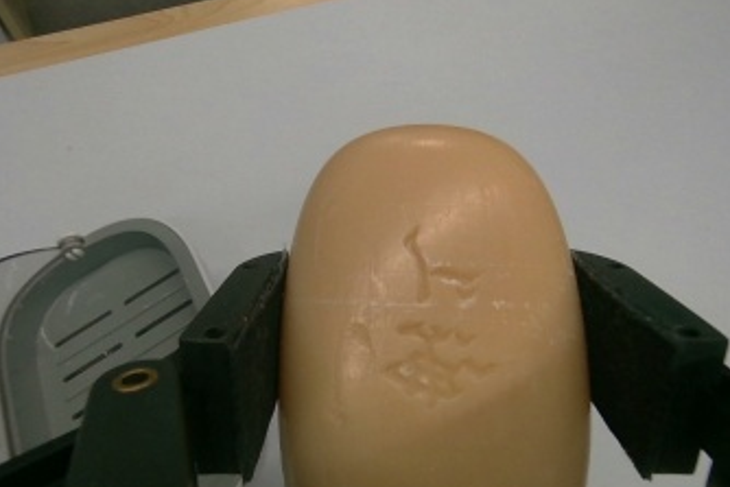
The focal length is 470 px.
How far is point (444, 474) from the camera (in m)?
0.071
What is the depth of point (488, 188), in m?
0.085
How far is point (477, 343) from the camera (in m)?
0.076
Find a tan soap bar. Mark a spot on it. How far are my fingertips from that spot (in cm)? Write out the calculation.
Where the fingertips would meet: at (419, 285), depth ≈ 11.2 cm
Tan soap bar: at (436, 372), depth ≈ 7.5 cm
Ahead = object depth - fingertip depth = 7.5 - 11.2 = -3.7 cm
Right of the fingertips ≈ -0.1 cm
Down from the fingertips ≈ 1.2 cm
Straight-line distance = √(ahead² + right² + down²) = √((-3.7)² + (-0.1)² + 1.2²) = 3.9 cm
